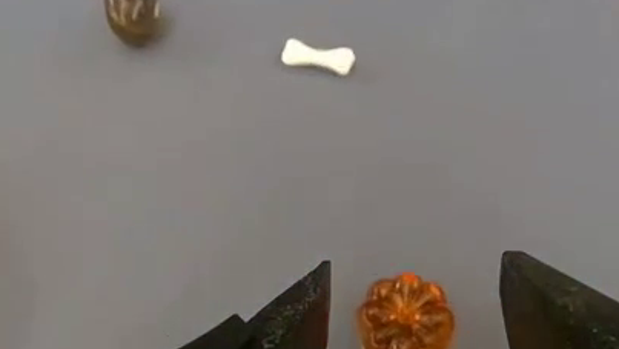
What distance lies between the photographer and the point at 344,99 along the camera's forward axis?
16.6cm

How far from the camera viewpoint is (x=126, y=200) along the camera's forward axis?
0.150 metres

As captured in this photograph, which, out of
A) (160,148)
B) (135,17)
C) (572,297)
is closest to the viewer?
(572,297)

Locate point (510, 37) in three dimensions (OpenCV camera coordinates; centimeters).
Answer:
(7.4, -5.0, 17.7)

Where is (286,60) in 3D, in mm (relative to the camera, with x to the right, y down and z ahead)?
(-7, -39, 175)

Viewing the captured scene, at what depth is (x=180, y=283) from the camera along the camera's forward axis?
5.23 inches

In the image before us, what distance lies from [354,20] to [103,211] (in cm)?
11.0

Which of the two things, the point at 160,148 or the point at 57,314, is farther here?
the point at 160,148

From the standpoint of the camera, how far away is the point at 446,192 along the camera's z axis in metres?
0.141

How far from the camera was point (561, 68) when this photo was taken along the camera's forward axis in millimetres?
166

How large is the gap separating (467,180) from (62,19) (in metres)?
0.164

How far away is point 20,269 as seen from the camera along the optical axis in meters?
0.140

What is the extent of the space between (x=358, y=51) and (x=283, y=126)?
42 millimetres

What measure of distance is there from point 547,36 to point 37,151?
178 mm

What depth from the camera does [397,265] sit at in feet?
0.426

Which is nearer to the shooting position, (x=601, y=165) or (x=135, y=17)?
(x=601, y=165)

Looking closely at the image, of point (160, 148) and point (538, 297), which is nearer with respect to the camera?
point (538, 297)

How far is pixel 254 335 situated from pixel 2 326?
0.315 ft

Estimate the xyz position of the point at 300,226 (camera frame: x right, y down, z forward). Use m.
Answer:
(-0.002, 0.015, 0.139)

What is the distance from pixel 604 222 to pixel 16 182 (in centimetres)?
17.2

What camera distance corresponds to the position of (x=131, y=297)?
0.432 ft

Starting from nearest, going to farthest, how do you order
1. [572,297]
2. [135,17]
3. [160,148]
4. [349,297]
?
[572,297] < [349,297] < [160,148] < [135,17]

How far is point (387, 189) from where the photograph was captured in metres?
0.144
